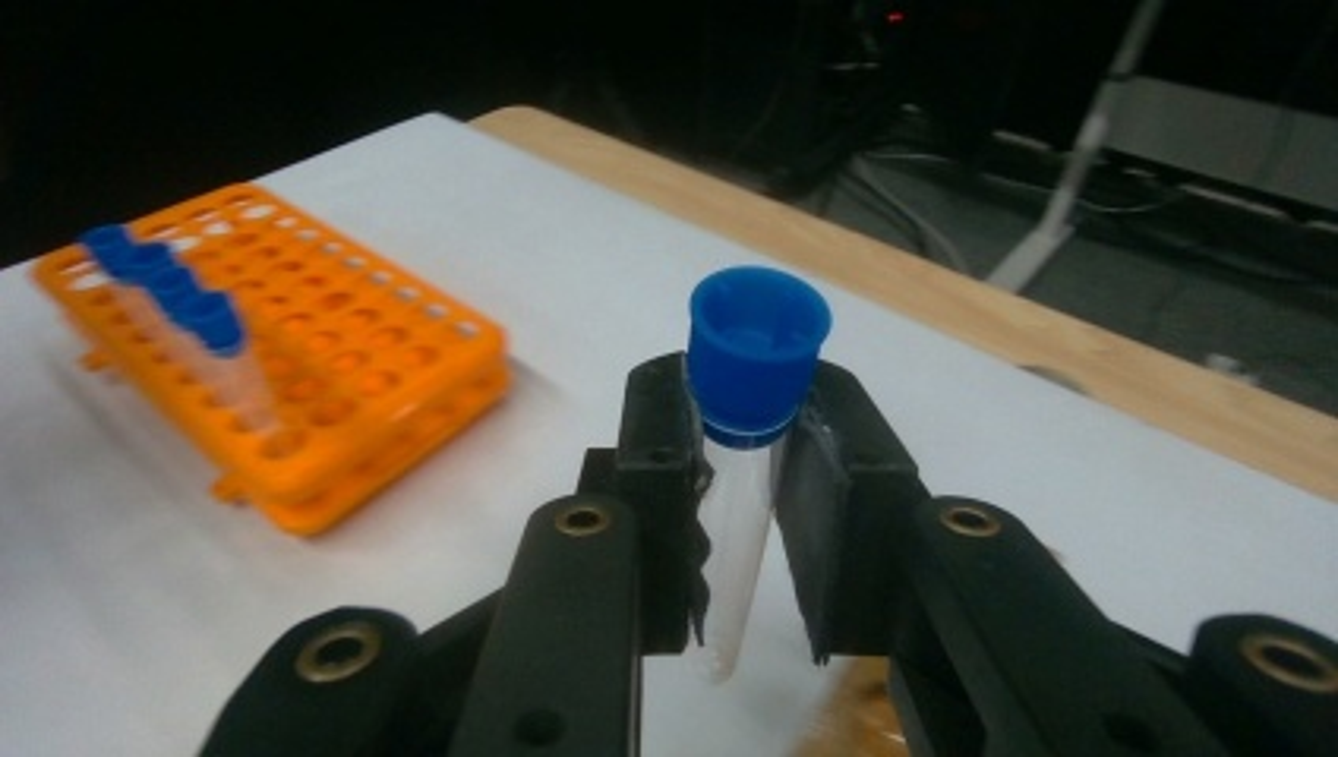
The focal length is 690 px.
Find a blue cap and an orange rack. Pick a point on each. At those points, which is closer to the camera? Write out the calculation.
Blue cap: pixel (758, 310), depth ≈ 7.8 cm
Orange rack: pixel (377, 354), depth ≈ 31.1 cm
Depths: 7.8 < 31.1
Closer to the camera: blue cap
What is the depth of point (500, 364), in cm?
33.8
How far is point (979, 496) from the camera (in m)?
0.32
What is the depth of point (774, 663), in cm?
25.9
